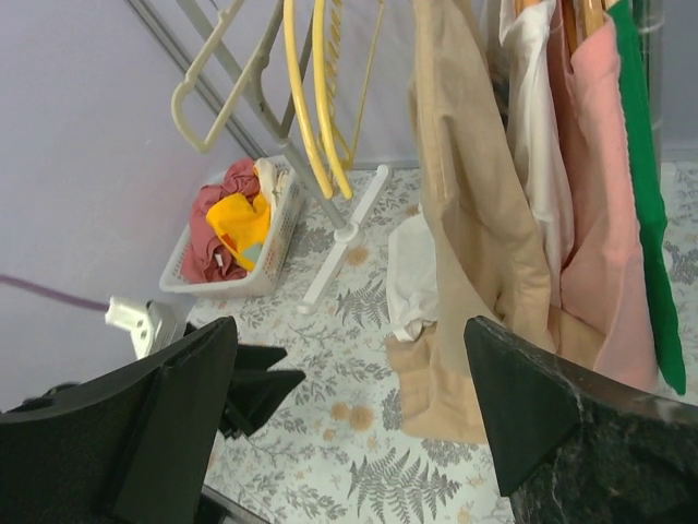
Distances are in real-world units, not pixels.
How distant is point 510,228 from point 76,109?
0.83 meters

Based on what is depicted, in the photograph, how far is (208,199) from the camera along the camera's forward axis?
0.94m

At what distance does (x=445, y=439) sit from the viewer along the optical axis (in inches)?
22.73

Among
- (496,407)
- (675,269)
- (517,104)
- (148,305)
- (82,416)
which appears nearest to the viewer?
(82,416)

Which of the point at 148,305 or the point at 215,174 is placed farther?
the point at 215,174

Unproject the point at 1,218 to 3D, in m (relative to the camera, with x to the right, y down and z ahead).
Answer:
(-0.593, -0.081, 0.712)

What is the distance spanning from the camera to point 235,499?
2.161 feet

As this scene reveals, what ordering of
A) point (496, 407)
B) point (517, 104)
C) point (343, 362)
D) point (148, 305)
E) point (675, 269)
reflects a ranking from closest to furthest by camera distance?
1. point (496, 407)
2. point (517, 104)
3. point (148, 305)
4. point (675, 269)
5. point (343, 362)

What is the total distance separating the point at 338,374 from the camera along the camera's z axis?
708 mm

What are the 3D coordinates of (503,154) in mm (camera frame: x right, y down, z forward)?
(107, -80, 301)

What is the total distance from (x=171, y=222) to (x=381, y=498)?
733mm

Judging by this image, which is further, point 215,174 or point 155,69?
point 215,174

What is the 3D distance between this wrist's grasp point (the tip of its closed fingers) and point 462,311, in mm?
192

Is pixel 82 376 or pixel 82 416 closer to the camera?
pixel 82 416

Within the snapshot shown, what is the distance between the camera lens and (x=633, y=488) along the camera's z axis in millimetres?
62

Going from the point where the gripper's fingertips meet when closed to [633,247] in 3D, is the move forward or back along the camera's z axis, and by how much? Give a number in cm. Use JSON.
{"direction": "forward", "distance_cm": 12.7}

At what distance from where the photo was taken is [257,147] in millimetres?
1129

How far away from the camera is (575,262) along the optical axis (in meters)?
0.37

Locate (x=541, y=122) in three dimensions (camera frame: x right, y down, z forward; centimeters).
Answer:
(13.2, -10.1, 29.6)

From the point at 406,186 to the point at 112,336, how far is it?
0.69 m

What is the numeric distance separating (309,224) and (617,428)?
91.7 centimetres

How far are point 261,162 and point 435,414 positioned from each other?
2.084ft

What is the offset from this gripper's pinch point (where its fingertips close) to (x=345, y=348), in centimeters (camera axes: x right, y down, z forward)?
(-1.2, 12.1, 58.2)

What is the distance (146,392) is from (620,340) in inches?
13.53

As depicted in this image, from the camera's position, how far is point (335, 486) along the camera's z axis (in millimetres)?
605

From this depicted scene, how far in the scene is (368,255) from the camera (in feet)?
2.73

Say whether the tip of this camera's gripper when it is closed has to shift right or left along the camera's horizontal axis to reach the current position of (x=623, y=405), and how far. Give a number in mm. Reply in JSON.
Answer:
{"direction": "right", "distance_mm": 46}
